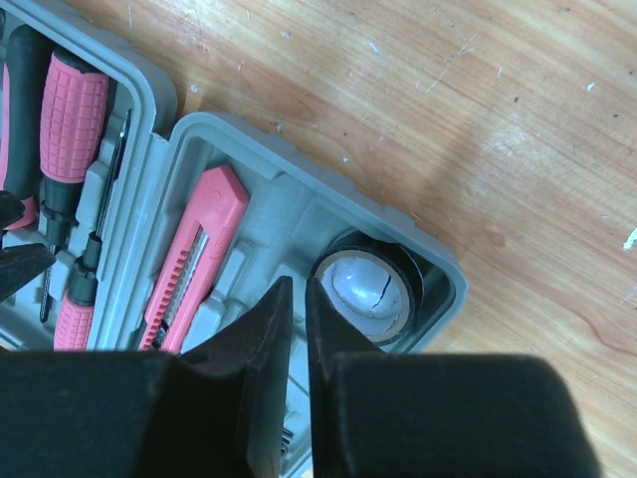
Lateral offset direction of the screwdriver near (76, 89) relative to the TCP: left or right? Tell me briefly.
Answer:
My answer: left.
depth of the screwdriver near (76, 89)
In m, please. A rough figure will do. Answer in a sentence.
Answer:
I'd estimate 0.15 metres.
